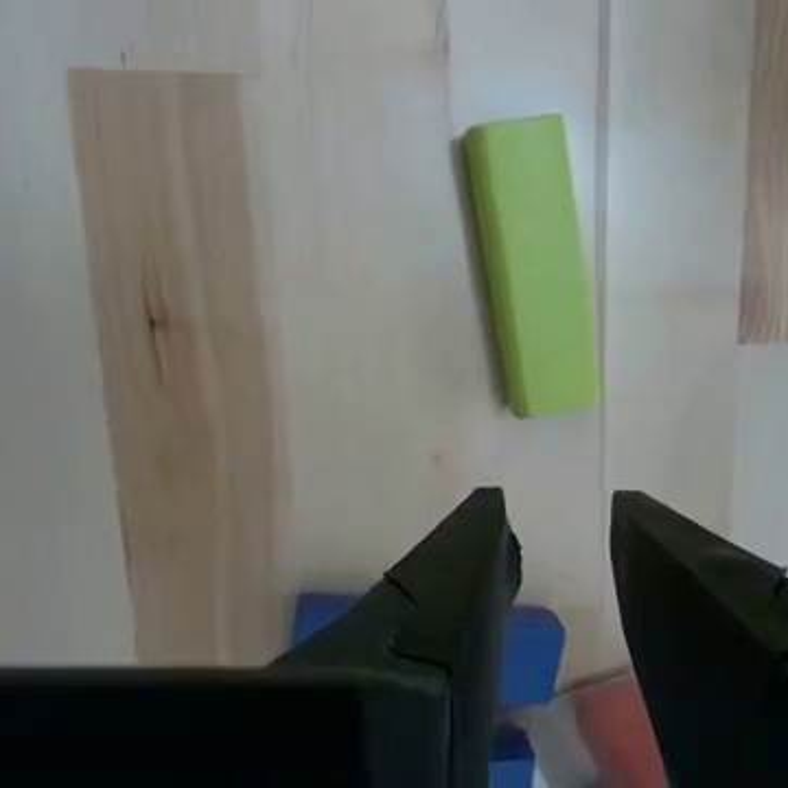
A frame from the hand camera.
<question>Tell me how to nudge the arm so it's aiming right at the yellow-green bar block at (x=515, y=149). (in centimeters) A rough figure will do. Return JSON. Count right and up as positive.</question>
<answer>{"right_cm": -1, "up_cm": 5}</answer>
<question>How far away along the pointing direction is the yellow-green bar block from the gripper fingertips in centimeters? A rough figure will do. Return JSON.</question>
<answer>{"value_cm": 9}</answer>
